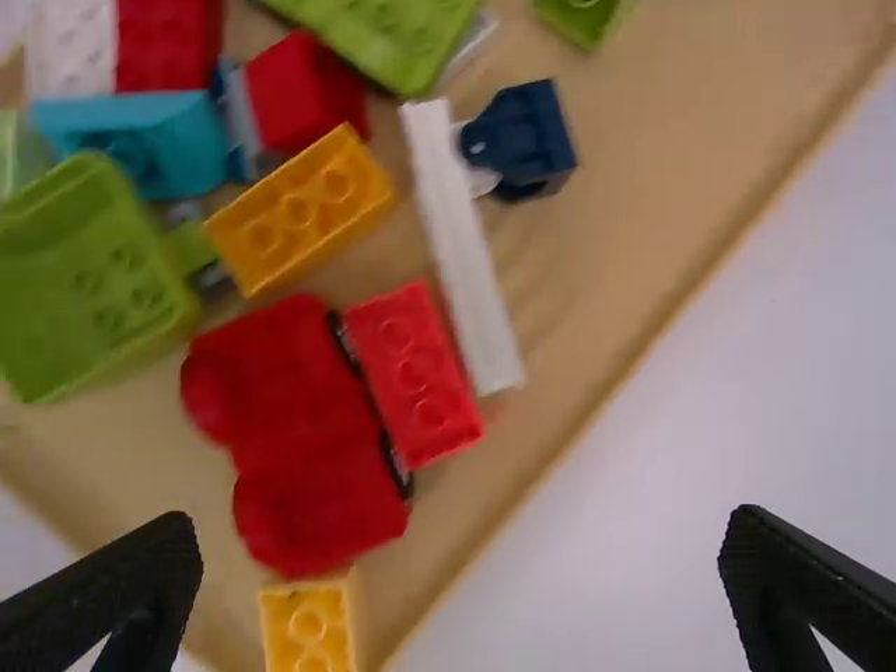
In this camera frame, is the orange brick above or below where the gripper is pointing, i.e. should it move up or down?

up

From where the fingers are now, what move reaches the tray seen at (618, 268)? Give all three directions. No need to be exact.

right by 6 cm, up by 1 cm, forward by 13 cm

left or right of the jaws: the orange brick

left

